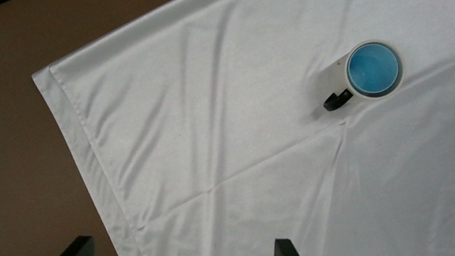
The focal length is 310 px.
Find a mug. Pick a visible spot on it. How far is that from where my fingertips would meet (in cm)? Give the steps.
Where the fingertips would meet: at (185, 252), depth ≈ 16.4 cm
Mug: at (369, 73), depth ≈ 49.2 cm
Forward = object depth - fingertip depth = 49.2 - 16.4 = 32.8 cm
Right of the fingertips ≈ 27.8 cm
Down from the fingertips ≈ -16.4 cm
Straight-line distance = √(forward² + right² + down²) = √(32.8² + 27.8² + (-16.4)²) = 46.0 cm
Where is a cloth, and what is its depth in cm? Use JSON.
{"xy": [210, 152], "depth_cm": 56.8}
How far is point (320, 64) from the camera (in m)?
0.561
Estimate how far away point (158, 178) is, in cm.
57.1
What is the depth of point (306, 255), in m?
0.560
